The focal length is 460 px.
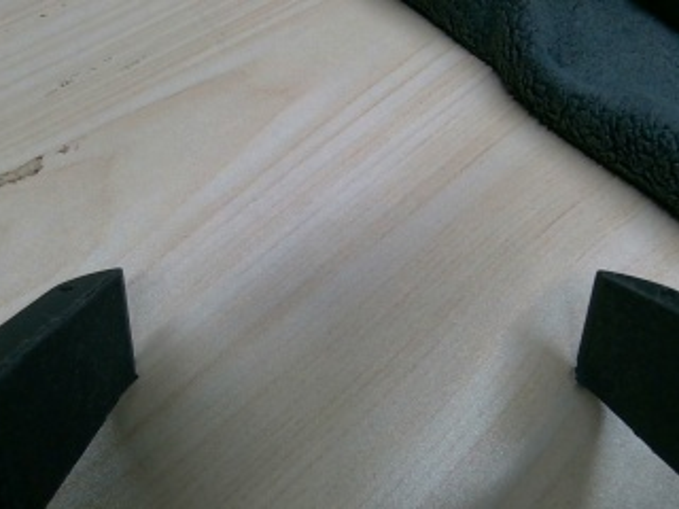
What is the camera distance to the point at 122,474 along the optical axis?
0.288 ft

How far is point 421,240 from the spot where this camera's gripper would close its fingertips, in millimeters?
20

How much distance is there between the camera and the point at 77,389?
0.225 ft

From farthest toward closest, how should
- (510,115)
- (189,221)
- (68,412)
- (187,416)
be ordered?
(510,115) > (189,221) > (187,416) > (68,412)

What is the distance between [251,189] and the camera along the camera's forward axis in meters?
0.119

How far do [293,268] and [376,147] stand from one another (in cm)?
4.2

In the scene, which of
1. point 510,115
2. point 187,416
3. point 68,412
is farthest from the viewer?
point 510,115

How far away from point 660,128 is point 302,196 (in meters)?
0.091

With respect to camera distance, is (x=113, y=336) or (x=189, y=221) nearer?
(x=113, y=336)

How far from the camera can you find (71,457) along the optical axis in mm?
67

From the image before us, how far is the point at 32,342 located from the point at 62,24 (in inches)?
5.19

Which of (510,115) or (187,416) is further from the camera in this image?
(510,115)

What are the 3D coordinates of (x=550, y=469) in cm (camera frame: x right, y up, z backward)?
(4.1, -4.2, -9.3)

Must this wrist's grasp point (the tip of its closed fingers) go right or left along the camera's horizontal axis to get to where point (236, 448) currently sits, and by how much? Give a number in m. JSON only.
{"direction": "left", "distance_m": 0.024}

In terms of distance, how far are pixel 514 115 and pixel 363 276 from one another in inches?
2.67

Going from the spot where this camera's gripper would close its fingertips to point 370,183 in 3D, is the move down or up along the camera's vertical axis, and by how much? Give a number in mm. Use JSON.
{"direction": "up", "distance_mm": 26}

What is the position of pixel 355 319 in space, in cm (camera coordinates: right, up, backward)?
(0.3, -1.5, -10.5)

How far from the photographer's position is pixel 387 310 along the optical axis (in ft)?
0.347

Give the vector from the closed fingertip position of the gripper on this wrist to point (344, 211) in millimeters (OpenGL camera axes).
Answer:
(-2, 19, -3)

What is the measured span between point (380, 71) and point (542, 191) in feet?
0.193

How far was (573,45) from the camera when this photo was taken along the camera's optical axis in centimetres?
13.9

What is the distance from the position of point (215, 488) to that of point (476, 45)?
13.9 cm

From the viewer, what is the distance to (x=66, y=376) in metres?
0.066

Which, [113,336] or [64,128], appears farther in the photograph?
[64,128]

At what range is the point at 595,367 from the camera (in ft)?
0.289

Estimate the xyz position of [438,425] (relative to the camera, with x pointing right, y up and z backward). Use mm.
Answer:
(20, -35, -95)

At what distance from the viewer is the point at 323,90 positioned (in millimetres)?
136
